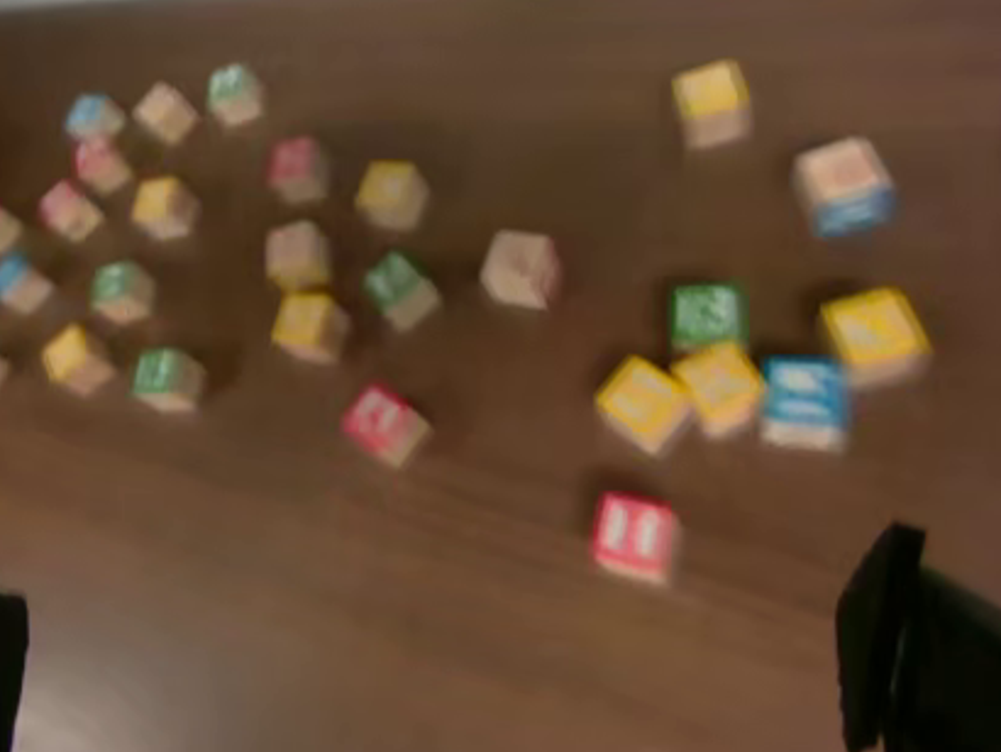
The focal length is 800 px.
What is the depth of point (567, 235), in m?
0.474
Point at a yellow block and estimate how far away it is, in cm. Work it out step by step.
Pixel: (709, 89)
Endpoints: (677, 102), (744, 79)
Size in the image = √((744 − 677)² + (102 − 79)²) = 71 px
Real size ≈ 3.7 cm
Depth = focal length × real size ÷ size in the image = 800 × 3.7 ÷ 71 = 41.7 cm
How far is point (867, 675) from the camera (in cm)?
8.6
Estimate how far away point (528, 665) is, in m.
0.376
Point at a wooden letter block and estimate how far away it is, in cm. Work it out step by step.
Pixel: (872, 325)
Endpoints: (858, 295), (896, 380)
Size in the image = √((896 − 858)² + (380 − 295)²) = 93 px
Real size ≈ 4.3 cm
Depth = focal length × real size ÷ size in the image = 800 × 4.3 ÷ 93 = 37.0 cm
